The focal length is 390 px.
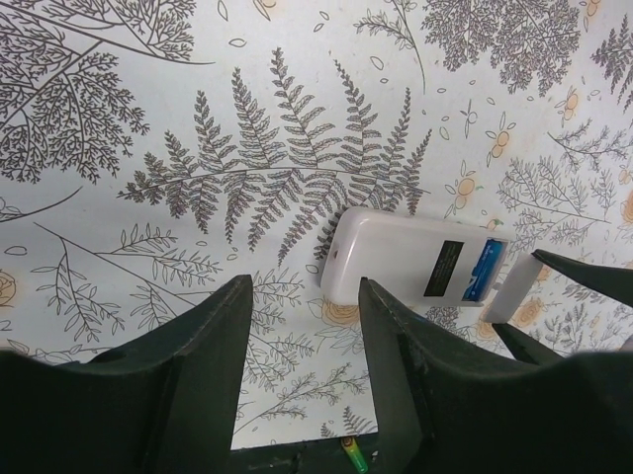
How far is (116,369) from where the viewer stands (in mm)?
62

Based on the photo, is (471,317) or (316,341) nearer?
(316,341)

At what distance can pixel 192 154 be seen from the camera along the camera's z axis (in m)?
0.164

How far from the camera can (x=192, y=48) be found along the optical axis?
14.9 cm

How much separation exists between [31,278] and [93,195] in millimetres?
43

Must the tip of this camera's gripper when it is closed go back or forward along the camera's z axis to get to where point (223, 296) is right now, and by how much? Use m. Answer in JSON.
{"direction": "back", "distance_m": 0.029}

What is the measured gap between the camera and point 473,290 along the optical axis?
10.01 inches

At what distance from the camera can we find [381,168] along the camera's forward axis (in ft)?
0.679

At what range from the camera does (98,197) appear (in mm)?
155

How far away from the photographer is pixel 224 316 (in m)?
0.104

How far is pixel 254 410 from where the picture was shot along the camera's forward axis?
0.236 m

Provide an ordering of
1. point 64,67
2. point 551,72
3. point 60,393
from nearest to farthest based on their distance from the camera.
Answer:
point 60,393, point 64,67, point 551,72

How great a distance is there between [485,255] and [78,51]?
23.4 centimetres

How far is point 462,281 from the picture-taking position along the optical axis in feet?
0.801

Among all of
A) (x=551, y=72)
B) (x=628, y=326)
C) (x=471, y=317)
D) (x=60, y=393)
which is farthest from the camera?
(x=628, y=326)

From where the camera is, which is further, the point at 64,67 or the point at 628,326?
the point at 628,326

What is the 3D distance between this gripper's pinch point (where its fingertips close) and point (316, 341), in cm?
9.7

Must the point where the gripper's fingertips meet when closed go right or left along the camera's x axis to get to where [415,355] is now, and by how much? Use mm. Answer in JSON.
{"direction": "right", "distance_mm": 23}

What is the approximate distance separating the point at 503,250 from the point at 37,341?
10.36 inches

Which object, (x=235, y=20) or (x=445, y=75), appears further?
(x=445, y=75)

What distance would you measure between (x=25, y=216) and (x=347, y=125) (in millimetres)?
143

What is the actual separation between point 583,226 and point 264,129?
11.05 inches

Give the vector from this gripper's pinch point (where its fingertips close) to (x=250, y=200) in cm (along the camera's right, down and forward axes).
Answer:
(-2.6, -3.7, 3.4)

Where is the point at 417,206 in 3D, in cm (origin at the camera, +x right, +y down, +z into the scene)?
(6.4, -2.0, 22.9)

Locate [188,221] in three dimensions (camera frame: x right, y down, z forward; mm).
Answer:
(-54, -8, 174)

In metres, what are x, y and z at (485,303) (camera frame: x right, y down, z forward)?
(0.134, 0.048, 0.293)

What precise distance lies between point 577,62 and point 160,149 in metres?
0.252
